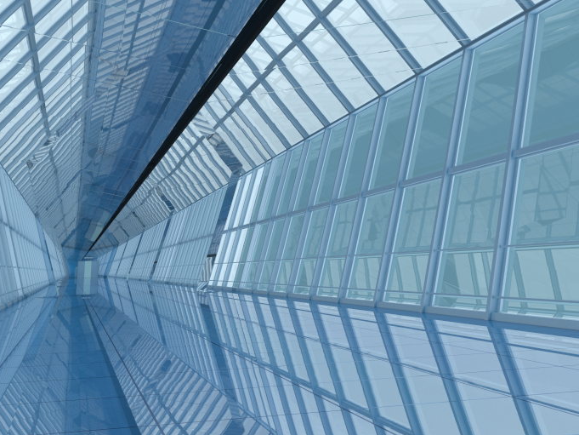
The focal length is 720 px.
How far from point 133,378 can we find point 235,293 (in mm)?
18178

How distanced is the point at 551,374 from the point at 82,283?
4778 centimetres

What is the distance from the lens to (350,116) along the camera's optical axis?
18.6 meters

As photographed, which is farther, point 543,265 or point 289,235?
point 543,265

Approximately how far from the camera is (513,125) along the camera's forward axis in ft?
35.2

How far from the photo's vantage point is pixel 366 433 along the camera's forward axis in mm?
3732

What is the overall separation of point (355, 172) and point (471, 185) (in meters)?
6.77

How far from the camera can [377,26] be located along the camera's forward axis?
9.85 metres

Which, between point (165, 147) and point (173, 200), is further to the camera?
point (173, 200)

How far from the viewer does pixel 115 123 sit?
15.6m

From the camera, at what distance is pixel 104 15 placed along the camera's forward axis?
354 inches

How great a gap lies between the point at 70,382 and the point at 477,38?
9.32 m

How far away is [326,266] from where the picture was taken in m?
34.0

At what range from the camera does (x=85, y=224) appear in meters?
50.7

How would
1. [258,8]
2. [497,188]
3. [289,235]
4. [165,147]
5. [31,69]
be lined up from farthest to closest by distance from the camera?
[497,188], [289,235], [165,147], [31,69], [258,8]

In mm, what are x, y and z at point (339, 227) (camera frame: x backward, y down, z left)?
(-34515, 367, -2308)

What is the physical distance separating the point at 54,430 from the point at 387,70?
1072 centimetres

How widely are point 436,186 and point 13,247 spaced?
69.0 feet

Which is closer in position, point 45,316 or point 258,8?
point 258,8

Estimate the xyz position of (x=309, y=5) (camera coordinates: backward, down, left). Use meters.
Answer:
(-8.09, -2.41, -0.23)

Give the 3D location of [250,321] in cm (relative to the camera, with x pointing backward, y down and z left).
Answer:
(-1130, 144, 57)

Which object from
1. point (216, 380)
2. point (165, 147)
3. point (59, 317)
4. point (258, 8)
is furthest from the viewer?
point (165, 147)

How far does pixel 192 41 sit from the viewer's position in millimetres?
9438
